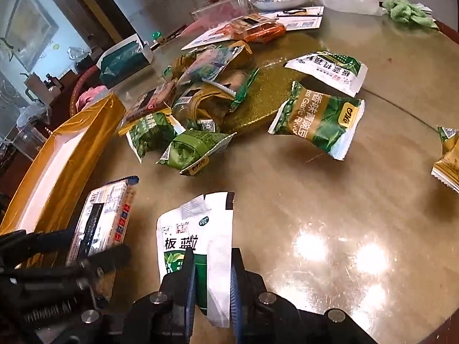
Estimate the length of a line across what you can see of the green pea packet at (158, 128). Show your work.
True size ≈ 5.5 cm
Endpoints: (130, 147), (175, 118)
Size in pixels = √((175 − 130)² + (147 − 118)²) = 54 px
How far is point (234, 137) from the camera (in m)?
0.243
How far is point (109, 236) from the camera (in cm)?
16.8
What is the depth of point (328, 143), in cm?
14.5
